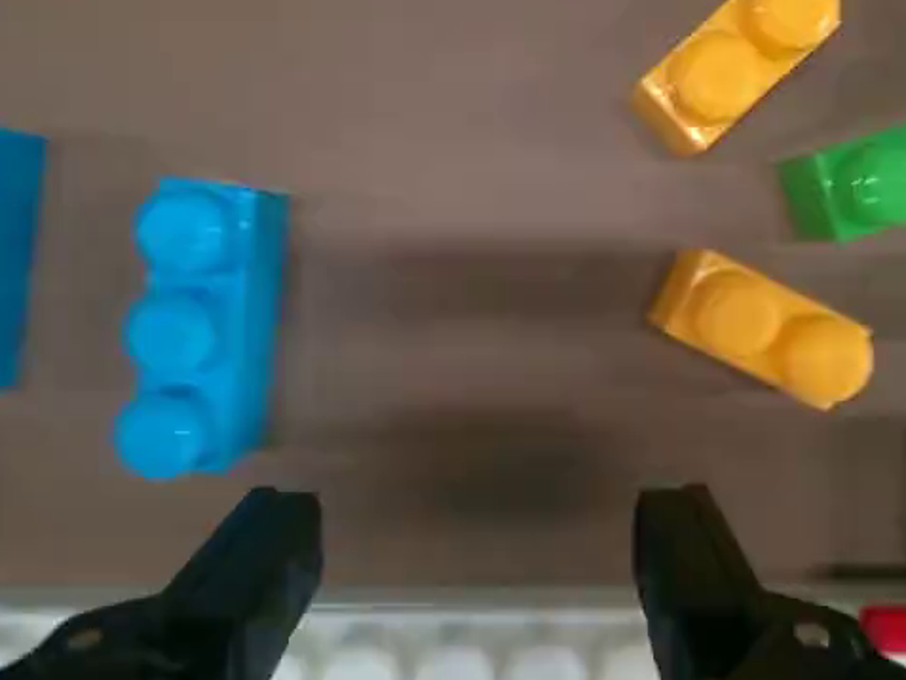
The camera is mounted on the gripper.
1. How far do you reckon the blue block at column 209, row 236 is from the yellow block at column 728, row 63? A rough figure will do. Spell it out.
Sixteen centimetres.
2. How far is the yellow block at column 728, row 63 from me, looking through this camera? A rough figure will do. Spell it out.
Twenty-two centimetres.
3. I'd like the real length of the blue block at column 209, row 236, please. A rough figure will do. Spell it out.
Nine centimetres.
